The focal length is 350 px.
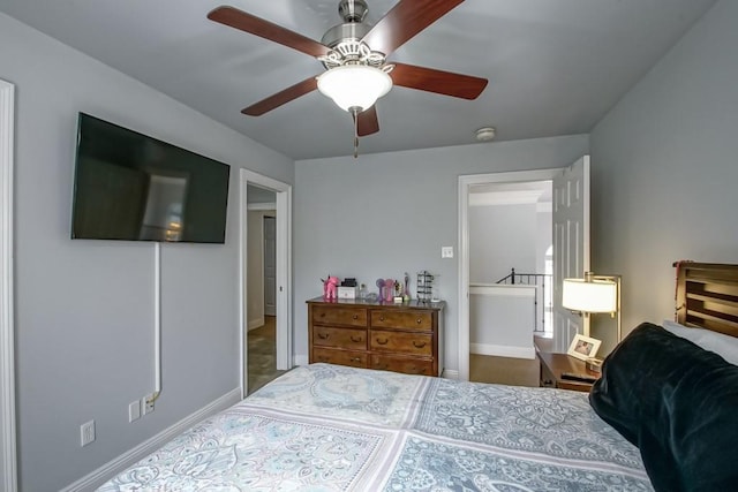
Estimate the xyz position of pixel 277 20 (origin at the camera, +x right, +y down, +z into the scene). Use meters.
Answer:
(-0.40, -0.99, 1.55)

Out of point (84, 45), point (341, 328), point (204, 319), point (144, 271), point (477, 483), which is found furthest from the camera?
point (341, 328)

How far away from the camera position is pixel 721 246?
1.42 metres

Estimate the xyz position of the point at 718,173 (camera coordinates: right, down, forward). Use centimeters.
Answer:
(141, -29, 143)

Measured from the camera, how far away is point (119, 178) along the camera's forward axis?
192 centimetres

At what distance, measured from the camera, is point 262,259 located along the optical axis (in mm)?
6320

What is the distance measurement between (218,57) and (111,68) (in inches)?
26.4

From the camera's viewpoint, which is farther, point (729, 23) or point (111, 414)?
point (111, 414)

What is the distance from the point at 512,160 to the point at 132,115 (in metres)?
3.02

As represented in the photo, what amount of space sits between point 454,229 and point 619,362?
2.26 metres

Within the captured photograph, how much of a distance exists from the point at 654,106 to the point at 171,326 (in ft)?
10.6

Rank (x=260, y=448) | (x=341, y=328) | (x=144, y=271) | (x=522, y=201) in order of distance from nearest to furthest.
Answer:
(x=260, y=448) → (x=144, y=271) → (x=341, y=328) → (x=522, y=201)

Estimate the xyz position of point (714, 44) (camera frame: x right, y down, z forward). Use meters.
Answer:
(1.41, -0.83, 1.45)

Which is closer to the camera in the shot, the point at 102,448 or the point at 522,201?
the point at 102,448

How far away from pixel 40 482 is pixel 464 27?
2897 mm

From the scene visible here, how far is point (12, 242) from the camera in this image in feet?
5.18

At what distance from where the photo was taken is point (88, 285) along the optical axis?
6.24ft

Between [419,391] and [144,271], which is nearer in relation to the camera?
[419,391]

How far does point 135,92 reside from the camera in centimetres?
215

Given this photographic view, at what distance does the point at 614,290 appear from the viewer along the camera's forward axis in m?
1.99

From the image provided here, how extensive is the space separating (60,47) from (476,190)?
205 inches

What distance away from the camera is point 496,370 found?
3812 mm

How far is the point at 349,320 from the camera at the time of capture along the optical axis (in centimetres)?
332
